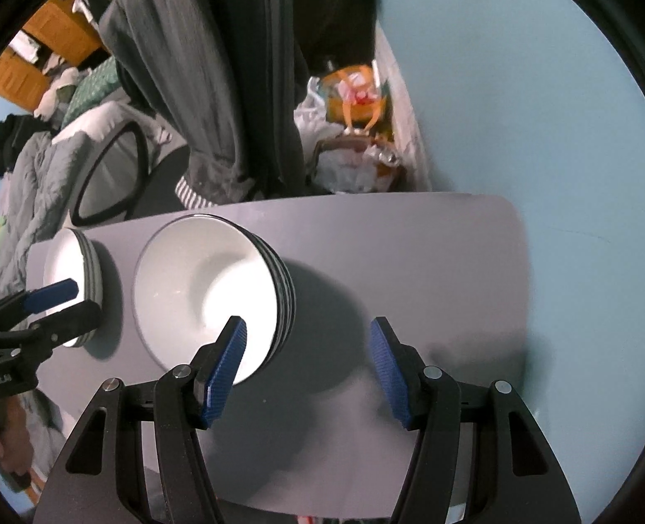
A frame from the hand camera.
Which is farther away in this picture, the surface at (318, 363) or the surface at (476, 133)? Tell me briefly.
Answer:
The farther one is the surface at (476, 133).
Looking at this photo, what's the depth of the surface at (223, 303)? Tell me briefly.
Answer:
20.0cm or so.
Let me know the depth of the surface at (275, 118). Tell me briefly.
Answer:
18.1cm, roughly.
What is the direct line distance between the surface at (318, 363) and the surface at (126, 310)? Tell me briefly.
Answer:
My estimate is 24.2cm.
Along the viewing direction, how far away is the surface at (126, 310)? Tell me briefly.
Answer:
About 24.4cm from the camera.
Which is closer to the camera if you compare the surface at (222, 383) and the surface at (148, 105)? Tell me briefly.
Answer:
Pretty sure it's the surface at (222, 383).
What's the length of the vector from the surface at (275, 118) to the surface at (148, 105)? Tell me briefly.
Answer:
My estimate is 38.8cm.
